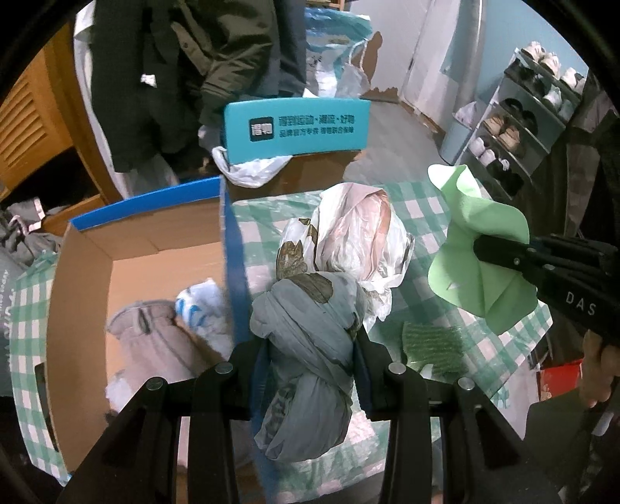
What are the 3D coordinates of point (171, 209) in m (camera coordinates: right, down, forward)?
(-0.147, -0.056, 0.220)

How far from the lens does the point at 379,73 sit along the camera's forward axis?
49.42 inches

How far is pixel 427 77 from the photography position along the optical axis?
1.17m

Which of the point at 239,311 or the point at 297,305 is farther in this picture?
the point at 239,311

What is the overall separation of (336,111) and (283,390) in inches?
21.39

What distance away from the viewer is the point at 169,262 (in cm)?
28.3

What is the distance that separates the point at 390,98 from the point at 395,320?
1.88m

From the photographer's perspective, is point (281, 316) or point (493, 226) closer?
point (281, 316)

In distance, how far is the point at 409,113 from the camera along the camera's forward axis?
1.46m

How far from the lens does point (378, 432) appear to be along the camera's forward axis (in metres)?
0.21

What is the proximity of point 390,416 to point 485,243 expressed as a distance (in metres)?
0.14

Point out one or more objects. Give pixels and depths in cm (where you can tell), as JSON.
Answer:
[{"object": "shoe rack", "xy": [519, 116]}, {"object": "grey garment", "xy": [147, 330], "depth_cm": 19.1}, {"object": "open cardboard box", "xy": [155, 237], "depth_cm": 25.5}]

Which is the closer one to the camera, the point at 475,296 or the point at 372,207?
the point at 372,207

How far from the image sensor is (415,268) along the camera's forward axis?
345 mm

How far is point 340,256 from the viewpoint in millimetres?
106

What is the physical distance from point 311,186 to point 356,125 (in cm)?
21.6

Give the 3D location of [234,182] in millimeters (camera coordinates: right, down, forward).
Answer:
(-161, -171, 481)

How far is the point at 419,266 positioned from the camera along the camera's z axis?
34.7 centimetres
